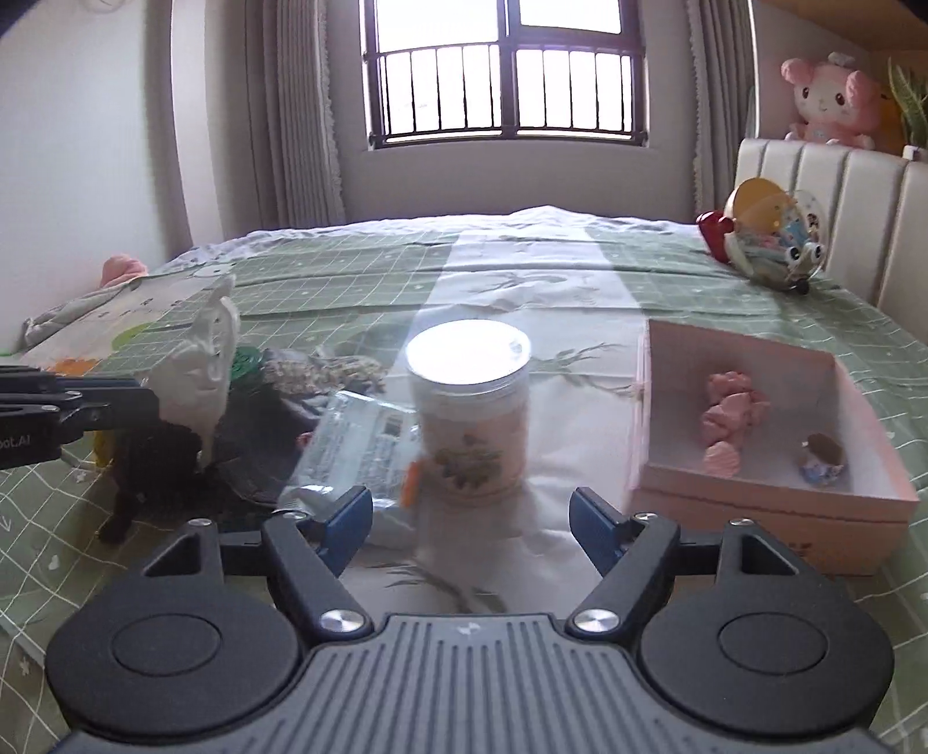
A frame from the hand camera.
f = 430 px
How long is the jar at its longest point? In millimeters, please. Approximately 121 mm
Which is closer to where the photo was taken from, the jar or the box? The jar
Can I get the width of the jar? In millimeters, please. Approximately 65 mm
